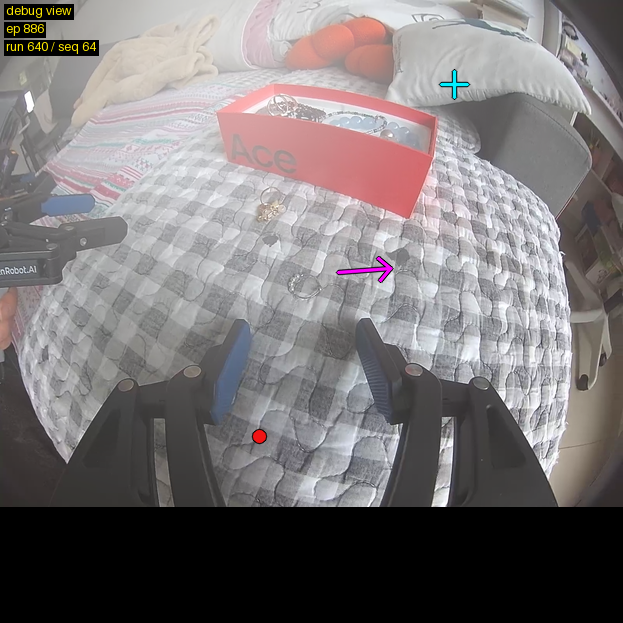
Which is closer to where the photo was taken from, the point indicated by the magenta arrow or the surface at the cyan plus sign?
the point indicated by the magenta arrow
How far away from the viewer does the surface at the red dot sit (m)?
~0.091 meters
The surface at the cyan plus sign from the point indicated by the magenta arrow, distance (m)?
~0.365 meters
